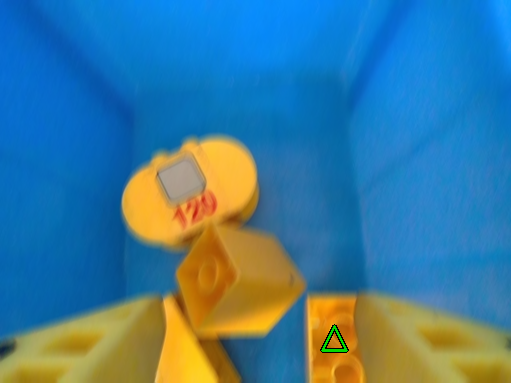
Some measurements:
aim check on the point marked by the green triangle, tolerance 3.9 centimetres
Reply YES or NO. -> NO
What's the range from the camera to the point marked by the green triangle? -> 13.0 centimetres
